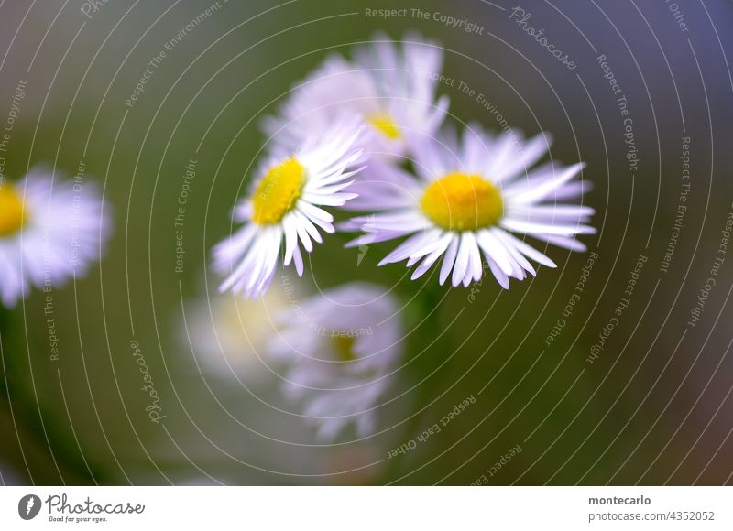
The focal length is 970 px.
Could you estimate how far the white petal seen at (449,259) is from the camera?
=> 3.0 inches
